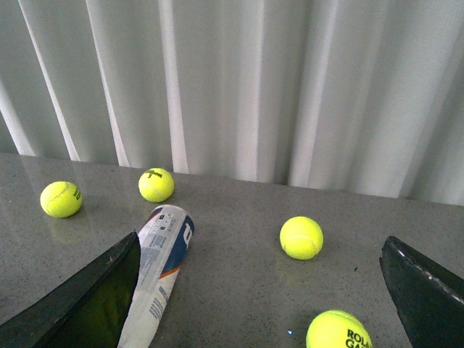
Question: The can at pixel [164, 235] closer than 140 mm to the fingertips?
A. Yes
B. No
Answer: B.

